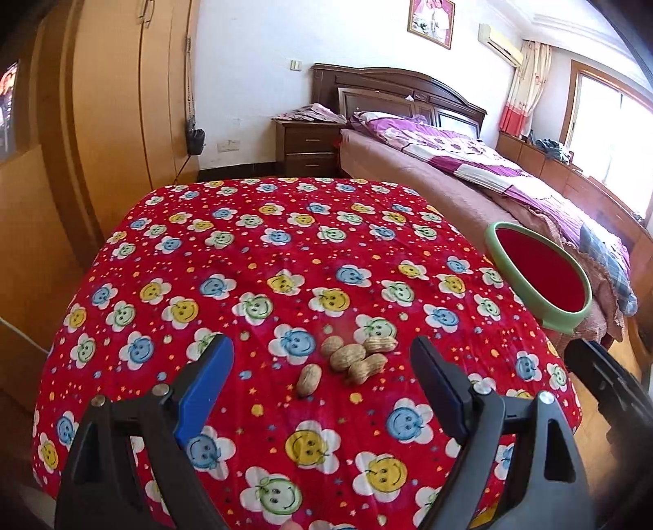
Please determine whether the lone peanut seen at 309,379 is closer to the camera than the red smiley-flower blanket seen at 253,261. yes
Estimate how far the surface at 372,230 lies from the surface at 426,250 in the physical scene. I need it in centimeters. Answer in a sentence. The segment joining the surface at 426,250 and the surface at 372,230 has a length of 8 cm.
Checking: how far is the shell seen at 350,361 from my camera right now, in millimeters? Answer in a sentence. The camera is separated from the shell seen at 350,361 by 180 mm.
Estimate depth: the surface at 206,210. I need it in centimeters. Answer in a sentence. The z-distance from the camera to the surface at 206,210 is 36 cm.
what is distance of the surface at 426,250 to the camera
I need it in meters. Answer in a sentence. The camera sees the surface at 426,250 at a depth of 0.32 m.
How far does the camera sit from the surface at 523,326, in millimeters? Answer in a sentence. Looking through the camera, the surface at 523,326 is about 217 mm away.
